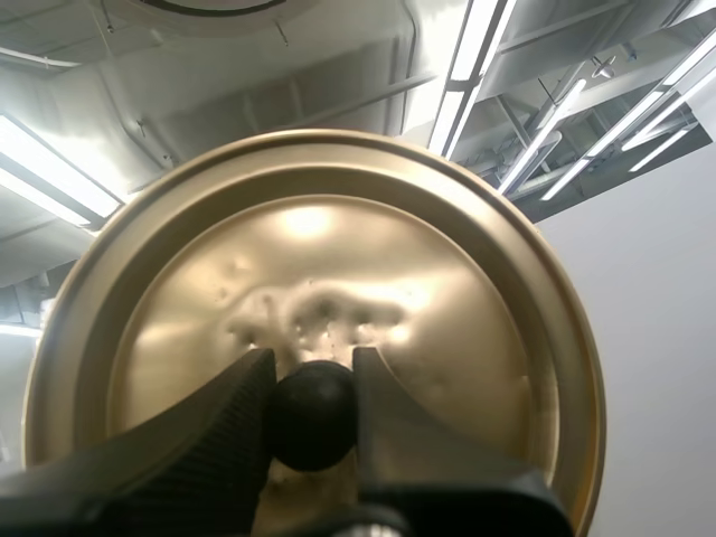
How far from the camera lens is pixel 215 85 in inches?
72.53

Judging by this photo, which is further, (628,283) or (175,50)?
(175,50)

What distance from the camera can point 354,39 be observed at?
6.313ft

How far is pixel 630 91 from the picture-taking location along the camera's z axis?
393.5 centimetres

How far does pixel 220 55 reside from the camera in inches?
71.09

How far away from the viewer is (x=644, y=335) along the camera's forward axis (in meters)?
0.529

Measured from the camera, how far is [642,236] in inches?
22.15

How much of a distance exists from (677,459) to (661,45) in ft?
13.701

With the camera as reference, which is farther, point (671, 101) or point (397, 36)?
point (671, 101)

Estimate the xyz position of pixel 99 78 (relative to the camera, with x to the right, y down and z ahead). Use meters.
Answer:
(-1.124, -0.795, 1.814)

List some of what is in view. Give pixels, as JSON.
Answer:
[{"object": "lid", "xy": [314, 257]}]

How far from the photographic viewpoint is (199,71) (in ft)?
5.914

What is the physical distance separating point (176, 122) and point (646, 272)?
1925mm

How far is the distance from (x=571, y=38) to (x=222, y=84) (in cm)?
207.0

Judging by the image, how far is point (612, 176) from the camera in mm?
5313

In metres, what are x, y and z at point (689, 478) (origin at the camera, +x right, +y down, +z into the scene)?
(0.367, 0.240, 0.489)

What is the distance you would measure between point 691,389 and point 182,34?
1.469 metres
